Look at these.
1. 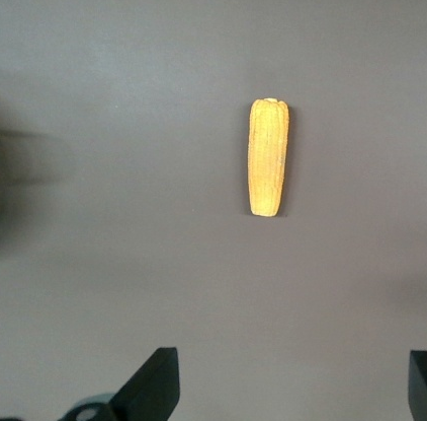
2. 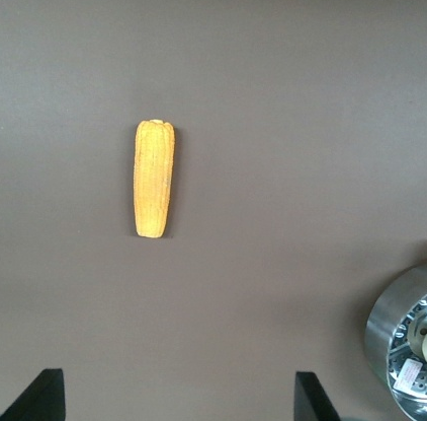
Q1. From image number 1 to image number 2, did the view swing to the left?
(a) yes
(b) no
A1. (b) no

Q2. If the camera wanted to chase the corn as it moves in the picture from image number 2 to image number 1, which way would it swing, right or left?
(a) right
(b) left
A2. (a) right

